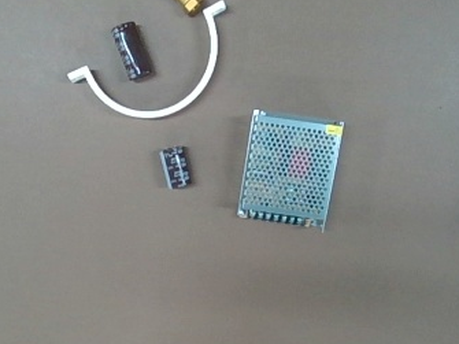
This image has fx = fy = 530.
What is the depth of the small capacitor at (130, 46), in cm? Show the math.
Physical size ≈ 6.6 cm
Edge pixels: (122, 23), (143, 78)
Size in pixels = √((143 − 122)² + (78 − 23)²) = 59 px
Depth = focal length × physical size ÷ size in pixels = 530 × 6.6 ÷ 59 = 59.3 cm
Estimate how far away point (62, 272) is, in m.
0.685
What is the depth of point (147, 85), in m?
0.638
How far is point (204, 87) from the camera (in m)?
0.633
